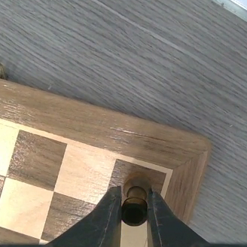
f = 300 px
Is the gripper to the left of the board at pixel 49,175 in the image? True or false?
false

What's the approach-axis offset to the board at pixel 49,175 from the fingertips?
The board at pixel 49,175: 2.3 centimetres.

